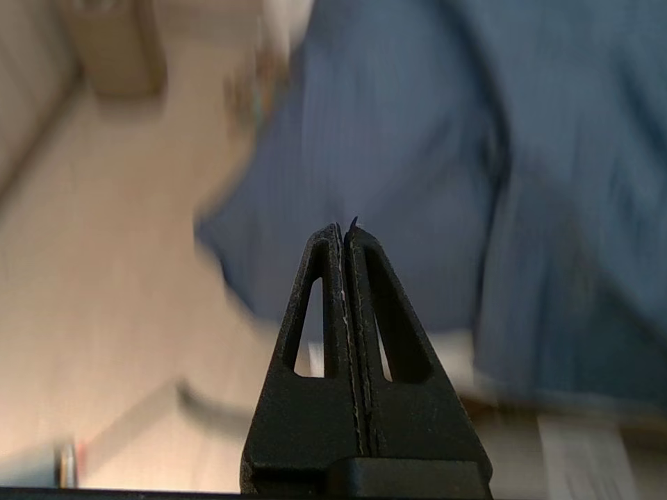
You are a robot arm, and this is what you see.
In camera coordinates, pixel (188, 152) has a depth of 123.6 cm.
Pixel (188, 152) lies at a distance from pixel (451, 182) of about 105.3 cm.
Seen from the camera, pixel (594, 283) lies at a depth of 33.6 cm.
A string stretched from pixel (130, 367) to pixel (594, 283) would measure 89.2 cm.
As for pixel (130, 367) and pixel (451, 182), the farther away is pixel (130, 367).
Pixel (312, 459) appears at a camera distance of 6.9 cm.
